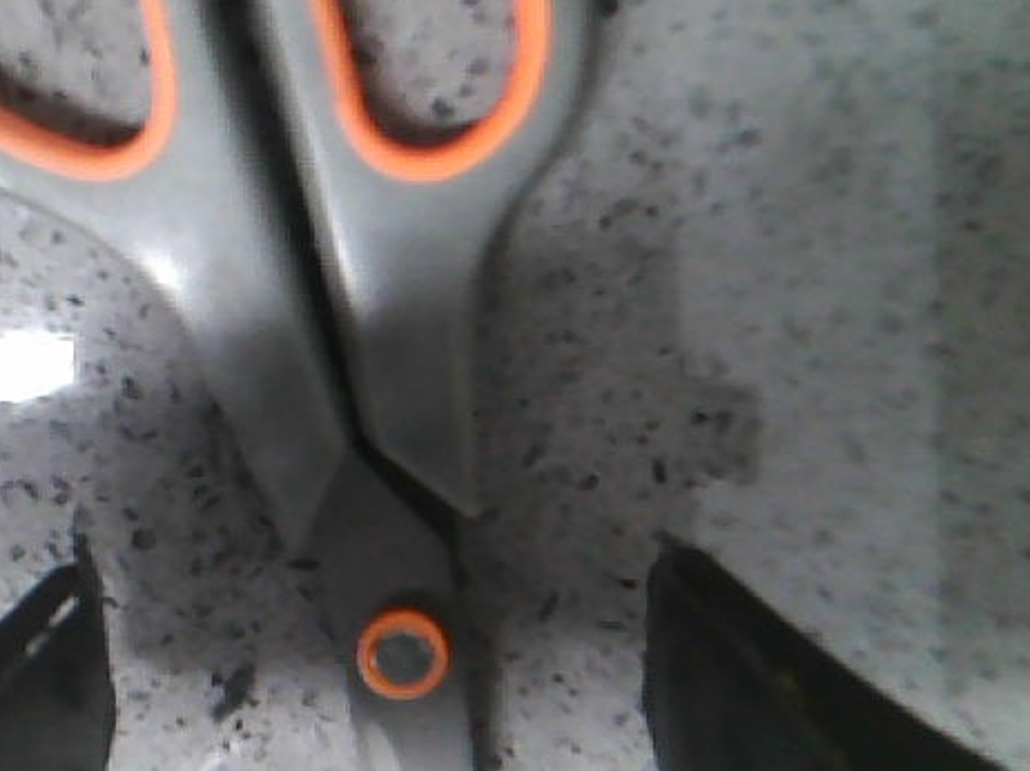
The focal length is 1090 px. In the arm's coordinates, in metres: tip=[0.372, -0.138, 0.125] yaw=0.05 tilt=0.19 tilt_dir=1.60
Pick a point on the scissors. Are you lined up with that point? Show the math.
Scissors: pixel (333, 344)
Where the gripper would land: (383, 603)
Error right in the image ~ -0.004 m
Error up in the image ~ 0.030 m
Image right, in the arm's axes = (cos(yaw), sin(yaw)) = (cos(0.05), sin(0.05)) = (0.999, 0.050)
Image up, in the arm's axes = (-sin(yaw), cos(yaw)) = (-0.050, 0.999)
Move = error right * image right + error up * image up = -0.004 * (0.999, 0.050) + 0.030 * (-0.050, 0.999) = (-0.005, 0.030) m
Target = tip + move = (0.372, -0.138) + (-0.005, 0.030) = (0.367, -0.108) m
Distance to move = sqrt((-0.005)**2 + 0.030**2) = 0.030 m
Lined up (within 0.02 m)? 0.030 >= 0.02, so no
